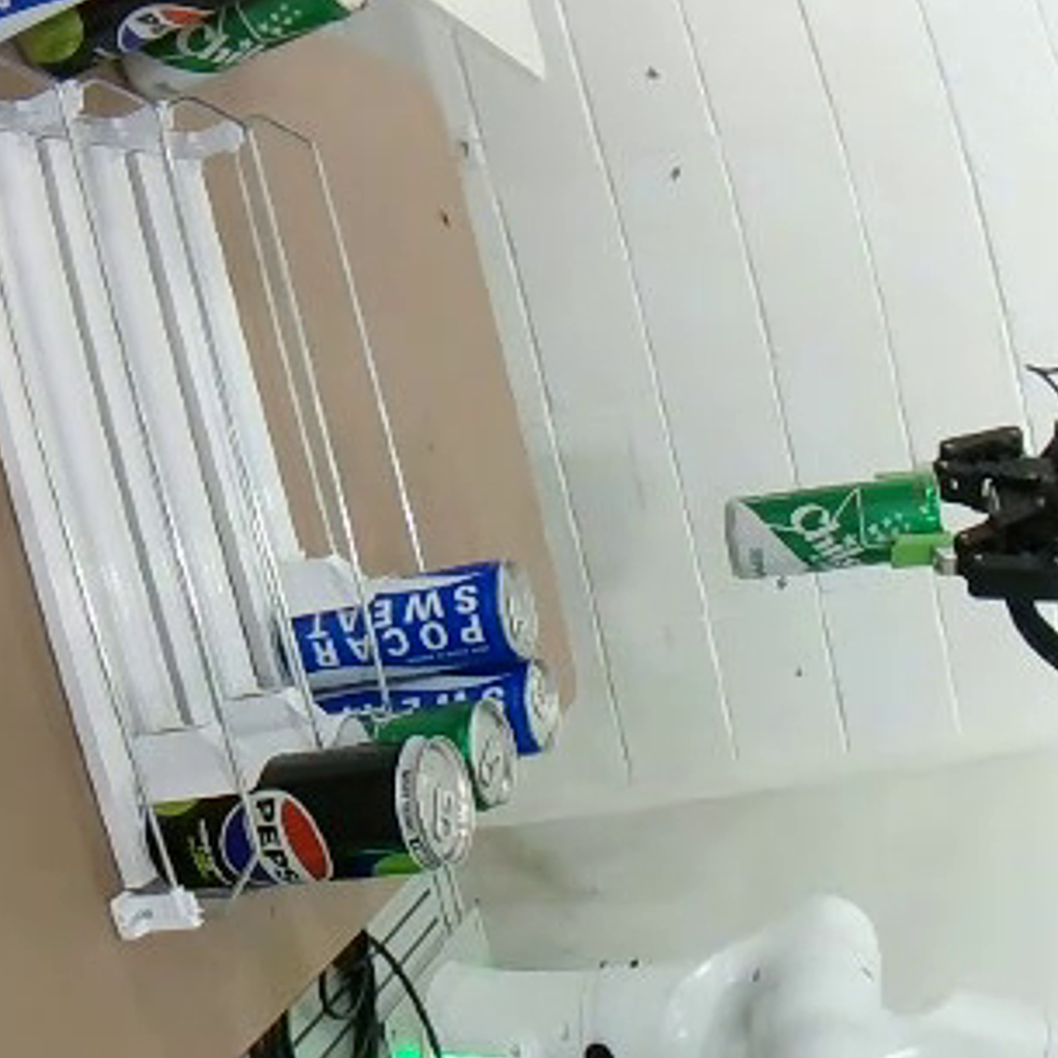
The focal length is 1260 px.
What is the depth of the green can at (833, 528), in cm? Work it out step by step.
Physical size ≈ 13.0 cm
Edge pixels: (726, 542), (940, 516)
Size in pixels = √((940 - 726)² + (542 - 516)²) = 216 px
Depth = focal length × physical size / size in pixels = 1260 × 13.0 / 216 = 75.8 cm
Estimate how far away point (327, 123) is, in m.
0.827
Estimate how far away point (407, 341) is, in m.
0.901
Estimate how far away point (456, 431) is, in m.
0.971
